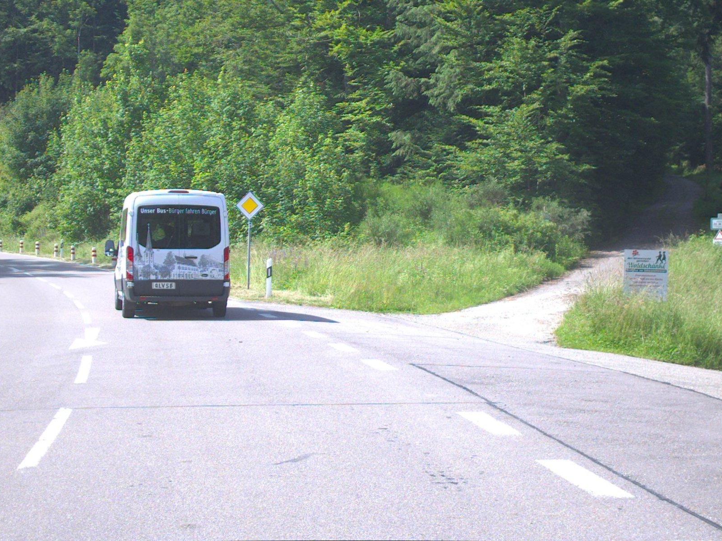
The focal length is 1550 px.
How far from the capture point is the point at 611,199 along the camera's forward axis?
69.8 m

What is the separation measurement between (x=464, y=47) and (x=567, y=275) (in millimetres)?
21384

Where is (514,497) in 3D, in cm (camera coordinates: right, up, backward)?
(92, -135, -927)

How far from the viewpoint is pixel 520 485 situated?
9776 millimetres

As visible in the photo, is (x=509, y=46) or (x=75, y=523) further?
(x=509, y=46)

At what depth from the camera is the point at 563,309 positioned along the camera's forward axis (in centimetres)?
3828

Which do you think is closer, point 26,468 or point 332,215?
point 26,468

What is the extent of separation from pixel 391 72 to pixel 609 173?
34.5 ft

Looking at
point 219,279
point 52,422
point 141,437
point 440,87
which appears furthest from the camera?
point 440,87

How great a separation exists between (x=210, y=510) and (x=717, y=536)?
9.24ft

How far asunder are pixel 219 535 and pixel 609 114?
57550mm

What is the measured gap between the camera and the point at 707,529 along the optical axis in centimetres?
833

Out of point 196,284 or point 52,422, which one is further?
point 196,284

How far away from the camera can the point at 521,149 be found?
2402 inches

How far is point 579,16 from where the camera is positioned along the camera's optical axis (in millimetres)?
61454

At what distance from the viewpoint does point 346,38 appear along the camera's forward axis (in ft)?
236

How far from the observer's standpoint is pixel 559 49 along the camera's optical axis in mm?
60693

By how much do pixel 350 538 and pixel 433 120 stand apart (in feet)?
197

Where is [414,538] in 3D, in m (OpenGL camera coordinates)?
(0.27, -1.36, -7.93)

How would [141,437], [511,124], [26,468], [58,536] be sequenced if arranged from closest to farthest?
[58,536]
[26,468]
[141,437]
[511,124]

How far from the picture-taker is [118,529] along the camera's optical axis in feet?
27.0

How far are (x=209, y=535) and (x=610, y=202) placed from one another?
176 feet

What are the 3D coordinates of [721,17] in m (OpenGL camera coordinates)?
(14.88, 10.38, -64.02)
